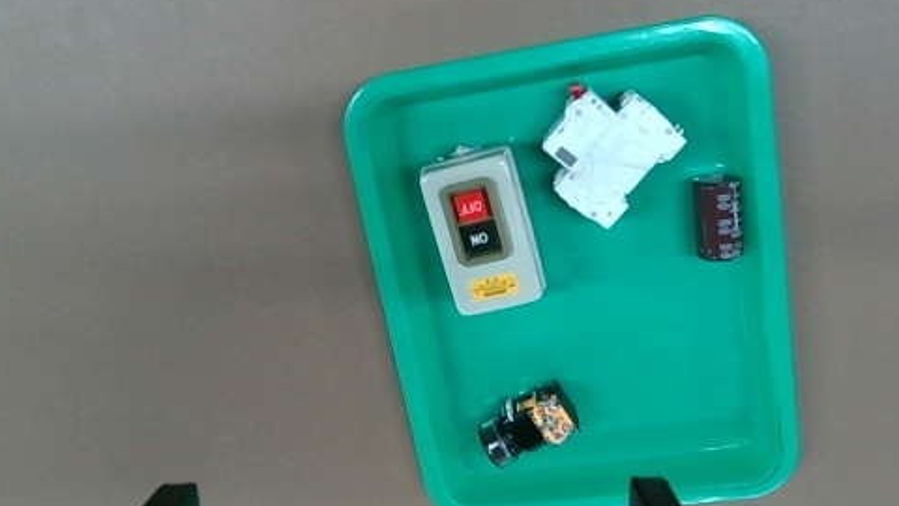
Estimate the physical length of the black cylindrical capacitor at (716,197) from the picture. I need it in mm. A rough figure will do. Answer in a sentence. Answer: Along its longest axis, the black cylindrical capacitor at (716,197) measures 53 millimetres.
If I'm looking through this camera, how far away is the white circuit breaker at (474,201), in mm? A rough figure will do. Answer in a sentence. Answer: The distance from the camera to the white circuit breaker at (474,201) comes out to 441 millimetres.
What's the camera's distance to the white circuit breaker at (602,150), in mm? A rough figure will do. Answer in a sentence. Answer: The distance from the camera to the white circuit breaker at (602,150) is 439 millimetres.
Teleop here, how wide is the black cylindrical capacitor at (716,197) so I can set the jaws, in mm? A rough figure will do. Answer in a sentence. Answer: The real width of the black cylindrical capacitor at (716,197) is roughly 27 millimetres.
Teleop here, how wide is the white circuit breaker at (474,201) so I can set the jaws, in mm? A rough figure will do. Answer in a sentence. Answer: The white circuit breaker at (474,201) is approximately 56 millimetres in width.
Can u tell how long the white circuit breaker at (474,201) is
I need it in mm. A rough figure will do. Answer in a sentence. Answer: Physically, the white circuit breaker at (474,201) is about 101 millimetres in length.
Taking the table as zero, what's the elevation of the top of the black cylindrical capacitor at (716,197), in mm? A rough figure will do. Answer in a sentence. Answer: Measured up from the table, the highest point of the black cylindrical capacitor at (716,197) is at 30 millimetres.
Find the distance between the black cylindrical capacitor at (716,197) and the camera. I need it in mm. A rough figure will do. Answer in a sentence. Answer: From the viewpoint of this photo, the black cylindrical capacitor at (716,197) is 448 millimetres away.
